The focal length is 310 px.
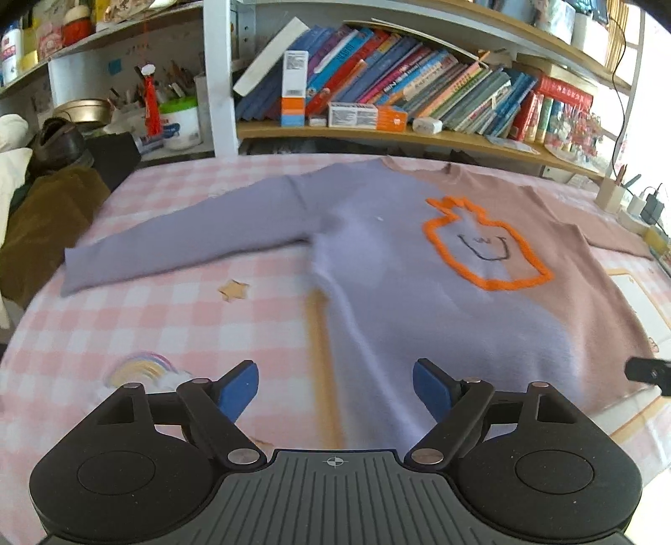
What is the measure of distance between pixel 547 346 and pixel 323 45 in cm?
58.4

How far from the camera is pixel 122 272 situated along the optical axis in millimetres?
273

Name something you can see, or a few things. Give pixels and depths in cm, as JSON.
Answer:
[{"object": "sweater", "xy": [399, 268], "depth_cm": 28.6}, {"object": "desk", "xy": [167, 318], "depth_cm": 23.7}]

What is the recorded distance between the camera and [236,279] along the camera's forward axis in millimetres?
275

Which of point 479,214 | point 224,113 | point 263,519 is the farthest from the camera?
point 224,113

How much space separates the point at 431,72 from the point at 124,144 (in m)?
0.617

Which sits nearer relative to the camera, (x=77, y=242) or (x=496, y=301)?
(x=496, y=301)

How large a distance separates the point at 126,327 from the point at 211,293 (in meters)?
0.086

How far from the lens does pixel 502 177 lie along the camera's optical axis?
0.519 m

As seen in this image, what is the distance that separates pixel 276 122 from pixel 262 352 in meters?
0.472

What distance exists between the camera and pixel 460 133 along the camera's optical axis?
1.902 ft

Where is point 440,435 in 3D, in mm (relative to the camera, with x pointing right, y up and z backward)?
(25, -35, -67)

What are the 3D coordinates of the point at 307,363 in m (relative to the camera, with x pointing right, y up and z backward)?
(-0.021, -0.054, -0.219)

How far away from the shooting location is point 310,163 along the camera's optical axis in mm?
477

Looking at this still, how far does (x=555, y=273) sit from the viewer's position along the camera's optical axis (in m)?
0.301

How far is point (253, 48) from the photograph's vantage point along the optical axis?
56.2 cm

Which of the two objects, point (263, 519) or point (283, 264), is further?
point (283, 264)

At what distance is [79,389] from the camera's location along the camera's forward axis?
17.6cm
